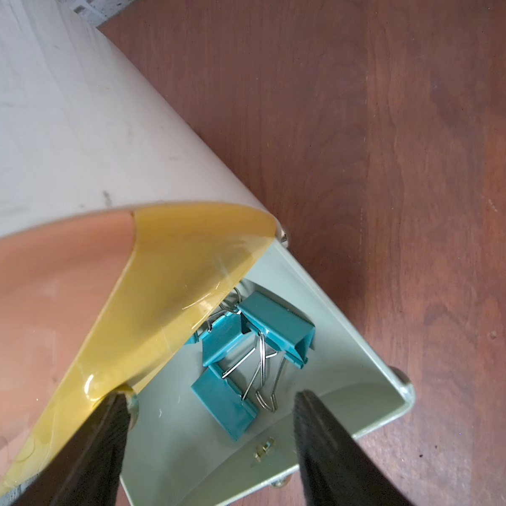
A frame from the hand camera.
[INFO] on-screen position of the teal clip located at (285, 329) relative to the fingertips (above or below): above
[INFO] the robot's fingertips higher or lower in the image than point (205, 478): higher
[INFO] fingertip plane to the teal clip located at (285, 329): 8.7 centimetres
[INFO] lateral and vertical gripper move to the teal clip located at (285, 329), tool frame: 4.7 centimetres to the right, 4.3 centimetres down
